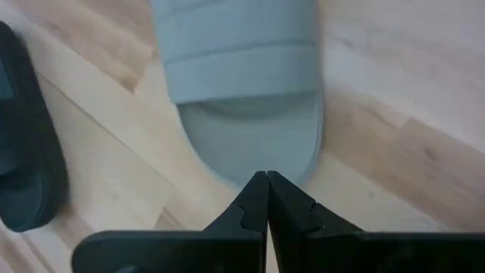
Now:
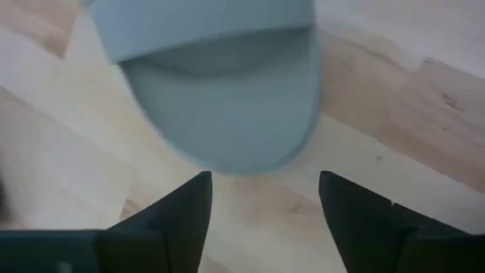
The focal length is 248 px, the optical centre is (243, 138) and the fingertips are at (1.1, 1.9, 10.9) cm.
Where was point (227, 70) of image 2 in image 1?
[254, 113]
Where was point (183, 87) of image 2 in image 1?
[220, 122]
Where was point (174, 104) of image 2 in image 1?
[212, 134]
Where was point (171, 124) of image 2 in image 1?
[208, 150]
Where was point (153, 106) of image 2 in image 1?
[196, 135]
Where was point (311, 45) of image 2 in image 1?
[316, 104]
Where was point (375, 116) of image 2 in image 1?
[369, 160]
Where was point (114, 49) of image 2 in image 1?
[177, 95]
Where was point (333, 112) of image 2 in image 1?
[335, 154]
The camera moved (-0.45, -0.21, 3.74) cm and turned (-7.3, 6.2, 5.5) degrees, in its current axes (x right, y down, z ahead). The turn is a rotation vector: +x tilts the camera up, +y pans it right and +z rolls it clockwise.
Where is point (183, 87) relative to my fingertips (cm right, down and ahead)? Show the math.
Match in image 1: (220, 122)
Lens distortion: small
Without the rotation = (220, 122) rotated by (7.3, -6.2, -5.5) degrees = (189, 93)
Parallax in x = 189 - 183 = 6 px, too small to triangulate
Depth: about 12.7 cm
Right of the camera = (x - centre x) * depth / focal length = (183 - 243) * 12.7 / 248 = -3.1 cm
Down from the camera = (y - centre y) * depth / focal length = (87 - 138) * 12.7 / 248 = -2.6 cm
Offset = (right, down, depth) - fingertips = (-3.1, -2.6, 12.7) - (1.1, 1.9, 10.9) = (-4.2, -4.5, 1.8) cm
If I closed now, would that point be between the fingertips? no
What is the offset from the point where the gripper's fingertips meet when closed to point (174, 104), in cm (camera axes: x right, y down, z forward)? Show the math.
Match in image 1: (212, 134)
Lens distortion: small
Without the rotation = (212, 134) rotated by (7.3, -6.2, -5.5) degrees = (182, 106)
Parallax in x = 182 - 174 = 8 px, too small to triangulate
Depth: about 12.8 cm
Right of the camera = (x - centre x) * depth / focal length = (174 - 243) * 12.8 / 248 = -3.6 cm
Down from the camera = (y - centre y) * depth / focal length = (104 - 138) * 12.8 / 248 = -1.8 cm
Offset = (right, down, depth) - fingertips = (-3.6, -1.8, 12.8) - (1.1, 1.9, 10.9) = (-4.7, -3.7, 1.9) cm
If I closed now, would that point be between the fingertips? no
